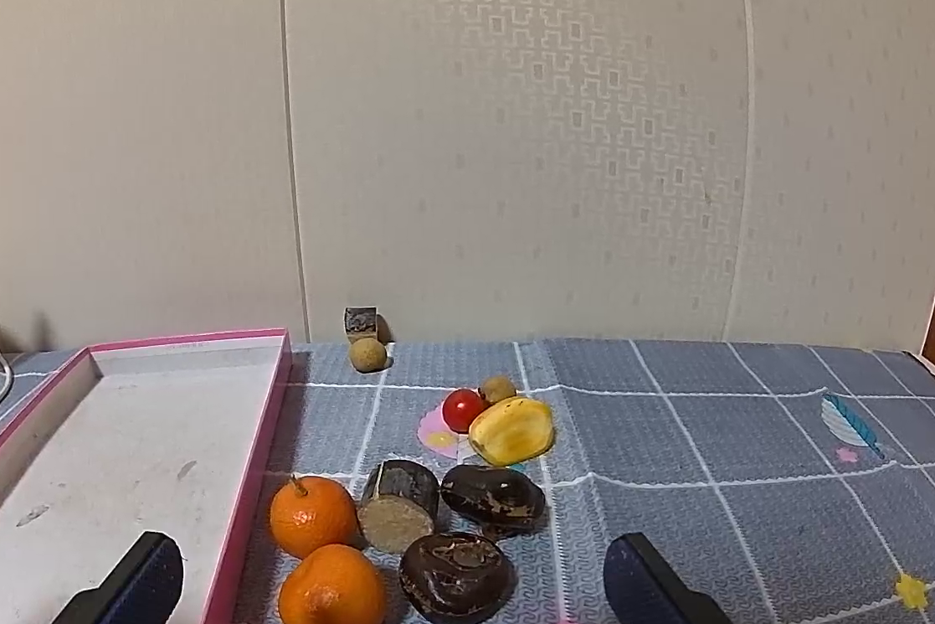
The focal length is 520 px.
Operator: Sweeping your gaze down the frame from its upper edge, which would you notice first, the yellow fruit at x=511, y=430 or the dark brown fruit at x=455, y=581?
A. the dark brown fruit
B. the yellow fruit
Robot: B
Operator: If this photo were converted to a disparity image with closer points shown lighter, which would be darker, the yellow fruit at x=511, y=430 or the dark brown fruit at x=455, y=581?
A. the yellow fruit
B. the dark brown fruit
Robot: A
